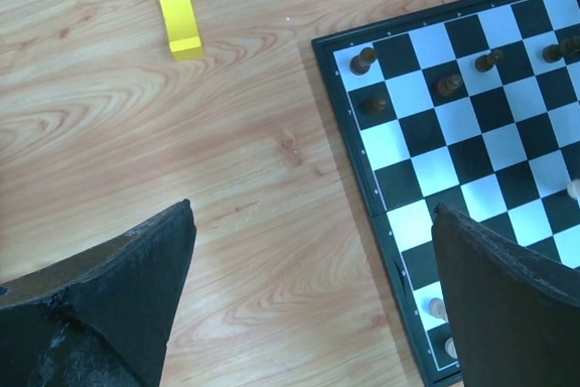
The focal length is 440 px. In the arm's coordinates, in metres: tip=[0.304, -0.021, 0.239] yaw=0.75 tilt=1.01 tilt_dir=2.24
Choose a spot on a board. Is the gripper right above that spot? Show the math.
Board: at (482, 150)
Where the gripper would land: (278, 213)
Offset right in the picture ≈ 0.181 m
Offset up in the picture ≈ 0.057 m
Picture right, in the arm's axes = (cos(yaw), sin(yaw)) = (cos(0.75), sin(0.75)) = (0.732, 0.682)
Picture up, in the arm's axes = (-sin(yaw), cos(yaw)) = (-0.682, 0.732)
Move = offset right × picture right + offset up × picture up = 0.181 × (0.732, 0.682) + 0.057 × (-0.682, 0.732) = (0.094, 0.165) m
Target = tip + move = (0.304, -0.021) + (0.094, 0.165) = (0.398, 0.144) m
Distance to move = √(0.094² + 0.165²) = 0.190 m
Lined up (within 0.02 m)? 0.190 ≥ 0.02, so no
